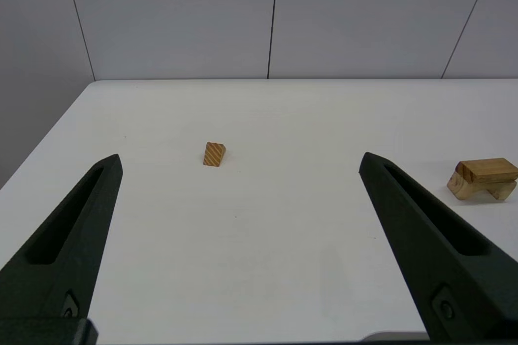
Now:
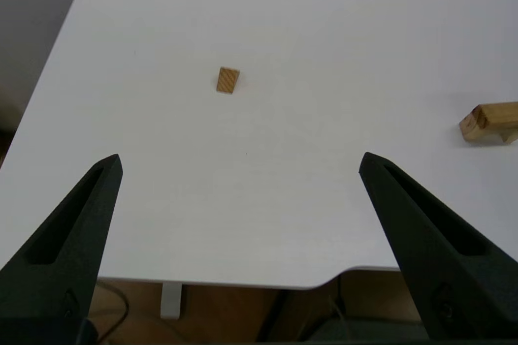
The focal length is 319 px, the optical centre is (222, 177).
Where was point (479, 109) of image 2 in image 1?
[461, 164]
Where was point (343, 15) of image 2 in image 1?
[317, 109]
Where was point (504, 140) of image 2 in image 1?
[496, 197]
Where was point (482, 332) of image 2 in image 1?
on the gripper
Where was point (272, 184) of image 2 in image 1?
[266, 246]
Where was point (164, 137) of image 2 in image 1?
[148, 205]
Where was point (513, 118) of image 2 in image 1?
[497, 171]
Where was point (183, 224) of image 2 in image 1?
[165, 291]
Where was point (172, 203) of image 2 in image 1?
[153, 268]
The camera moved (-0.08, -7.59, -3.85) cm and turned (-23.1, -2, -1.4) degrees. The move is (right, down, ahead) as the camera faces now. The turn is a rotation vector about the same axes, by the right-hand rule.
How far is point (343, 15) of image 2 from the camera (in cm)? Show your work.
Same point in image 1: (317, 109)
Lens distortion: small
With the camera's turn undone = (317, 109) rotated by (23.1, 2, 1.4) degrees = (353, -46)
Disparity in y = -46 − 15 = -61 px
Pixels from centre = -46 − 177 = -223 px
Depth = (focal length × move down − pixels from centre × move ahead) ÷ disparity = (319 × (-7.59) − (-223) × (-3.85)) ÷ (-61) = (-2421.21 − 858.55) ÷ (-61) = -3279.76 ÷ (-61) = 53.8 cm
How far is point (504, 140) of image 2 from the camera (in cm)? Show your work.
Same point in image 1: (496, 197)
Lens distortion: small
With the camera's turn undone = (496, 197) rotated by (23.1, 2, 1.4) degrees = (533, 70)
Disparity in y = 70 − 140 = -70 px
Pixels from centre = 70 − 177 = -107 px
Depth = (focal length × move down − pixels from centre × move ahead) ÷ disparity = (319 × (-7.59) − (-107) × (-3.85)) ÷ (-70) = (-2421.21 − 411.95) ÷ (-70) = -2833.16 ÷ (-70) = 40.5 cm
